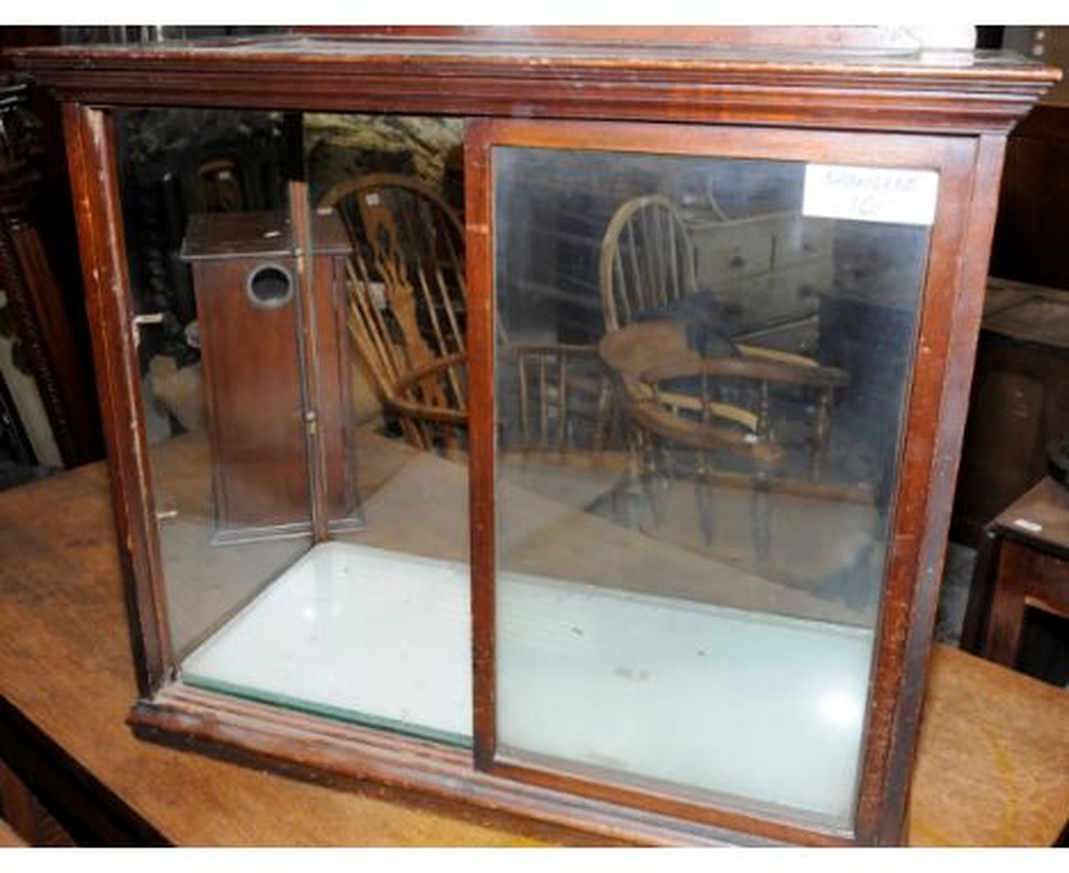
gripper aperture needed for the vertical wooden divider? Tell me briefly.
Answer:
roughly 0.02 meters
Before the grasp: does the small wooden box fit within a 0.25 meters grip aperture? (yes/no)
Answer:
yes
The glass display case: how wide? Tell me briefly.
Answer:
0.84 meters wide.
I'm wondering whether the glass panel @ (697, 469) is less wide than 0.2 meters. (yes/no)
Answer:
no
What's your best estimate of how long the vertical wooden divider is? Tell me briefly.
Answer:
Around 0.58 meters, longest side.
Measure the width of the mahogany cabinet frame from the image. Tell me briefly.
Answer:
Somewhere near 0.75 meters.
